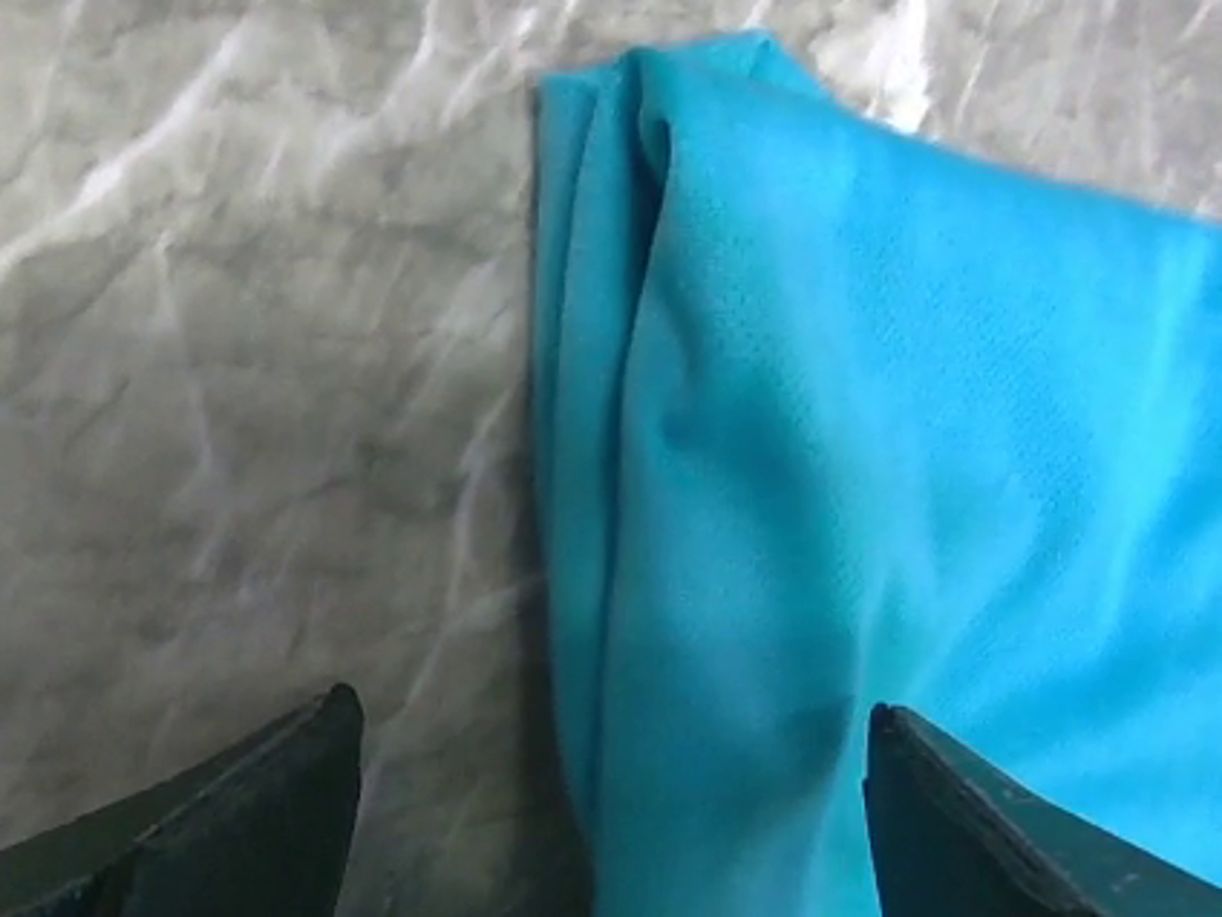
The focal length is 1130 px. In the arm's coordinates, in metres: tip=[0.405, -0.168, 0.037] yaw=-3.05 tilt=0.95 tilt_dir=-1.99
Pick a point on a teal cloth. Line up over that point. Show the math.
Teal cloth: pixel (1139, 494)
Going straight down, the gripper lands at: (580, 714)
Error right in the picture ≈ 0.100 m
Error up in the picture ≈ 0.031 m
Picture right, in the arm's axes = (cos(yaw), sin(yaw)) = (cos(-3.05), sin(-3.05)) = (-0.996, -0.091)
Picture up, in the arm's axes = (-sin(yaw), cos(yaw)) = (0.091, -0.996)
Move = error right × picture right + error up × picture up = 0.100 × (-0.996, -0.091) + 0.031 × (0.091, -0.996) = (-0.097, -0.040) m
Goal = tip + move = (0.405, -0.168) + (-0.097, -0.040) = (0.308, -0.208) m
Length of the move = √((-0.097)² + (-0.040)²) = 0.105 m
Lined up before moving (within 0.02 m)? 0.105 ≥ 0.02, so no
